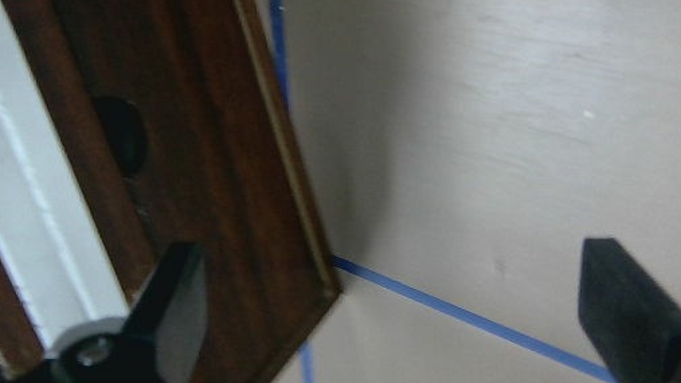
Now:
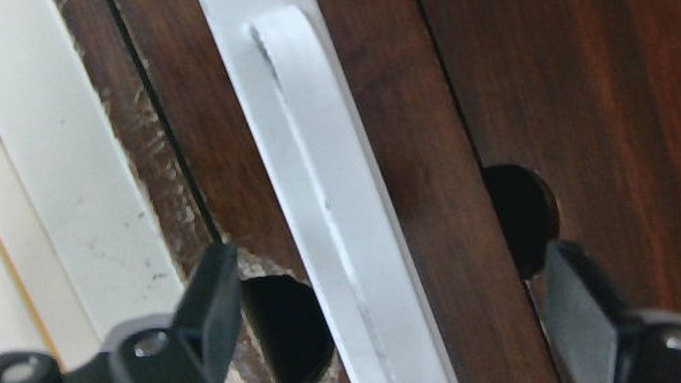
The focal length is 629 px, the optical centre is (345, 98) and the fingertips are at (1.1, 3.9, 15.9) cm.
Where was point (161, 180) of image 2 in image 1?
out of view
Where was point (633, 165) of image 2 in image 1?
[189, 98]
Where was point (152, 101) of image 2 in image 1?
out of view
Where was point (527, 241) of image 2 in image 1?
[127, 150]
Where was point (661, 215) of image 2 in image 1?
[207, 130]
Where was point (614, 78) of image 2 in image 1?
[175, 40]
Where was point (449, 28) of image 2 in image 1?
out of view
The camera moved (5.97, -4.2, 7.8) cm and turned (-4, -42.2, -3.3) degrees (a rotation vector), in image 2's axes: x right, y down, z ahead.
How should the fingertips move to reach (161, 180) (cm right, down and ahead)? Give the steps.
Match in image 1: out of view, so can't triangulate
Depth: about 17.4 cm
Right of the camera = (x - centre x) * depth / focal length = (161 - 345) * 17.4 / 629 = -5.1 cm
Down from the camera = (y - centre y) * depth / focal length = (180 - 98) * 17.4 / 629 = 2.3 cm
Offset = (right, down, depth) - fingertips = (-5.1, 2.3, 17.4) - (1.1, 3.9, 15.9) = (-6.2, -1.6, 1.5) cm
Between the fingers? no
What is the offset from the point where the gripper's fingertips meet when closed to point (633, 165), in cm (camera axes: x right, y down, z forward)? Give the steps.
Match in image 1: (189, 98)
Lens distortion: small
Without the rotation = (189, 98) rotated by (4, 42.2, 3.3) degrees = (685, 55)
Parallax in y = 55 - 165 = -110 px
Pixels from centre = 55 - 98 = -43 px
Depth = (focal length * move down - pixels from centre * move ahead) / parallax = (629 * (-4.2) - (-43) * 7.8) / (-110) = (-2641.8 - (-335.4)) / (-110) = -2306.4 / (-110) = 21.0 cm
Right of the camera = (x - centre x) * depth / focal length = (633 - 345) * 21.0 / 629 = 9.6 cm
Down from the camera = (y - centre y) * depth / focal length = (165 - 98) * 21.0 / 629 = 2.2 cm
Offset = (right, down, depth) - fingertips = (9.6, 2.2, 21.0) - (1.1, 3.9, 15.9) = (8.5, -1.7, 5.1) cm
Between the fingers? no
